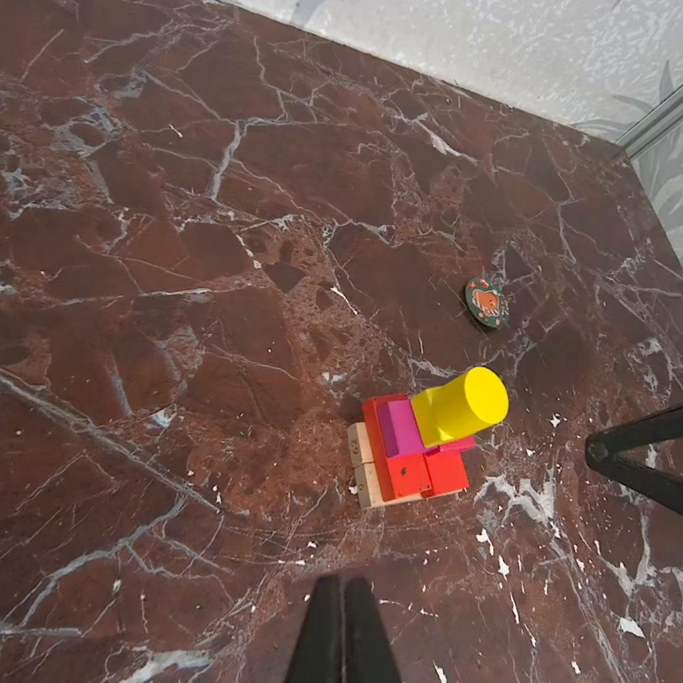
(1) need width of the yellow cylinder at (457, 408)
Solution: Something like 3.0 centimetres.
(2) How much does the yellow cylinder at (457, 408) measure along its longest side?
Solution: Estimated 5.3 centimetres.
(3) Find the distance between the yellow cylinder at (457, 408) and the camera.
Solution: Maybe 24.6 centimetres.
